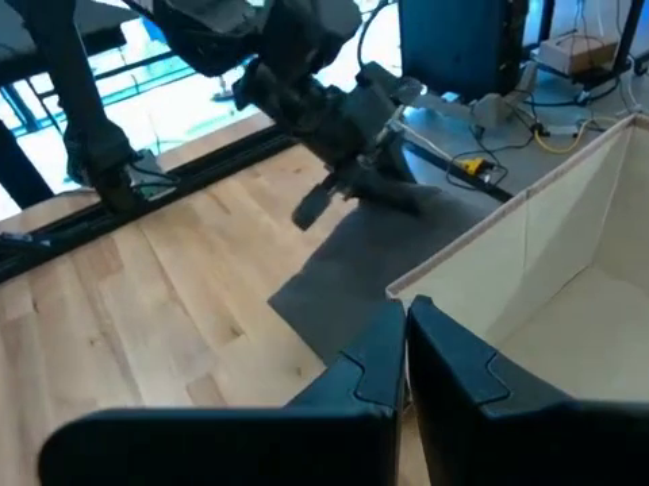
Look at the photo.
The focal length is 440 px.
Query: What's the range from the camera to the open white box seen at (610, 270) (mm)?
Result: 474mm
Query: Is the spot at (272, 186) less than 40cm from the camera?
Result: nope
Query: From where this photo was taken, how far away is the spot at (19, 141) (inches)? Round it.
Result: 40in
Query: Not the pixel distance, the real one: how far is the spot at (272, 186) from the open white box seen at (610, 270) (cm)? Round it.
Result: 54cm
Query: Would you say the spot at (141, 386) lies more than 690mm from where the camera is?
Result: nope
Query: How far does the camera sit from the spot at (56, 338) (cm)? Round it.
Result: 61cm
